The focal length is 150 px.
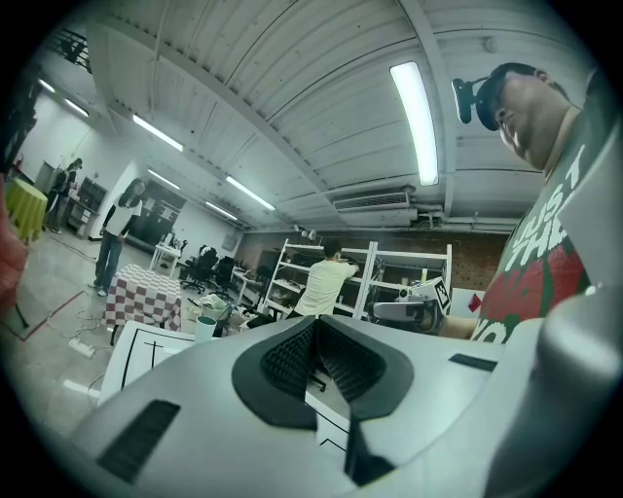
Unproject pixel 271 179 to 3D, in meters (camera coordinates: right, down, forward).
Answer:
(-0.910, -1.443, 2.902)

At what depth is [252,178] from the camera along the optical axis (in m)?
3.023

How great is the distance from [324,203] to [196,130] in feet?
9.768

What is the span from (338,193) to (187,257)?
19.655 feet

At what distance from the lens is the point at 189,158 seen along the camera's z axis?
2387mm

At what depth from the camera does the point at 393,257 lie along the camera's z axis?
1.951 metres

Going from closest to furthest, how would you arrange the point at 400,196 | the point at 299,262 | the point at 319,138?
1. the point at 319,138
2. the point at 400,196
3. the point at 299,262

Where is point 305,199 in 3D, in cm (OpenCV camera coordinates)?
(-19.6, -107.4, 324.4)

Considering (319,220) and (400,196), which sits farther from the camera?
(319,220)

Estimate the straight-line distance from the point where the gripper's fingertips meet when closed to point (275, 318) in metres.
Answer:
2.422

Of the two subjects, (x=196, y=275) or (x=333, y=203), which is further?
(x=196, y=275)

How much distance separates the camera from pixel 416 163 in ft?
5.039

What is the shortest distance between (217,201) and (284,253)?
3.554 m

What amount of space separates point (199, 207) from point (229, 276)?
3.374 metres

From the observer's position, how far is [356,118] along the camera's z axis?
4.207ft

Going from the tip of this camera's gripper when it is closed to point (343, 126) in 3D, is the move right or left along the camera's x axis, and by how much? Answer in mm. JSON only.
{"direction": "right", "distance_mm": 341}

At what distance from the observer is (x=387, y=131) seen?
1.304m

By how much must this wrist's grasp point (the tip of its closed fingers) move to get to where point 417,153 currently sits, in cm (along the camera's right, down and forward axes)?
(95.8, -93.3, 95.5)

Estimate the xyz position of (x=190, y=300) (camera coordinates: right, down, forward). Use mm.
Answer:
(-2175, 941, 2052)

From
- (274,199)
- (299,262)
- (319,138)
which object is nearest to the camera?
(319,138)

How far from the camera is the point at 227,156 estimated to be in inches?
95.68

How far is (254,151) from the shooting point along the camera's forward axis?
2187mm

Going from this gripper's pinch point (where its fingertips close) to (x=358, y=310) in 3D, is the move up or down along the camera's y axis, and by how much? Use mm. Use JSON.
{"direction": "down", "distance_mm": 801}

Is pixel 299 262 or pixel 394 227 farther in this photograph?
pixel 299 262

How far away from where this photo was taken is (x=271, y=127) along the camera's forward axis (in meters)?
1.644

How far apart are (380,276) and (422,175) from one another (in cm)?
134.7

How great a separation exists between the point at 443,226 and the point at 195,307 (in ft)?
13.766
